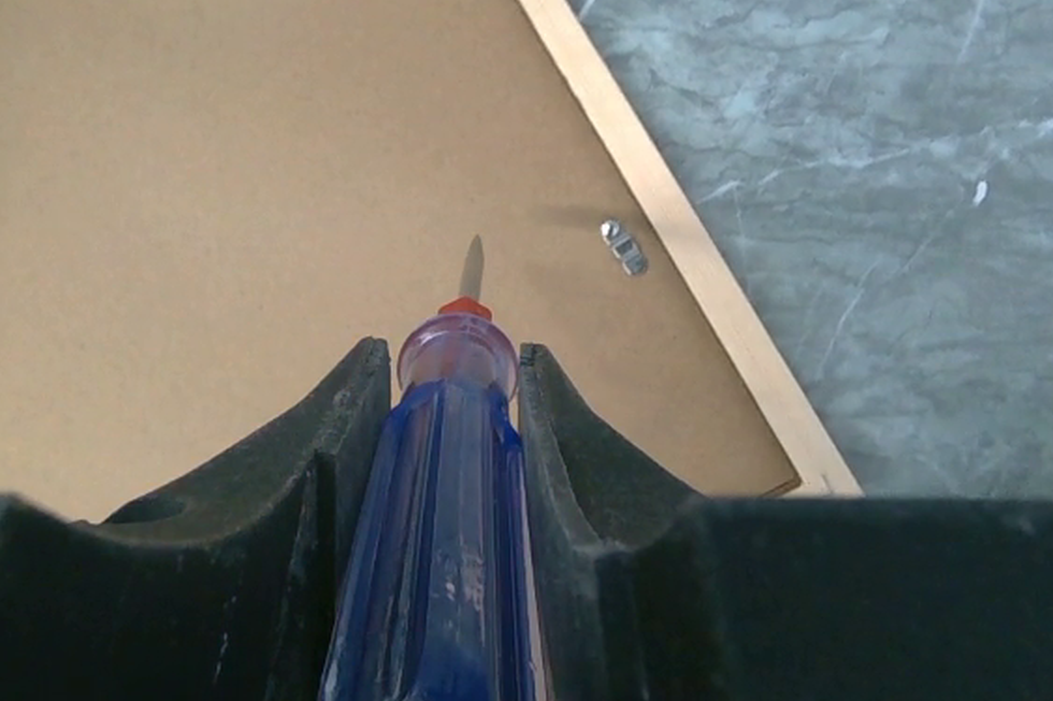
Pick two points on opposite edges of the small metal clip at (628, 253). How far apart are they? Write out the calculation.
Real size ≈ 2.3 cm
Opposite edges: (605, 221), (642, 272)
Apparent size = √((642 - 605)² + (272 - 221)²) = 63 px
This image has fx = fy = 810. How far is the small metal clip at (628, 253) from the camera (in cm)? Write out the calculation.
Depth = focal length · real size / apparent size = 810 · 2.3 / 63 = 29.6 cm
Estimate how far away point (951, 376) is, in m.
0.280
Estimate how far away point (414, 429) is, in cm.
12.1
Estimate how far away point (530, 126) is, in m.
0.299
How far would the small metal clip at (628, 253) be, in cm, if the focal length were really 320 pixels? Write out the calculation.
Depth = focal length · real size / apparent size = 320 · 2.3 / 63 = 11.7 cm
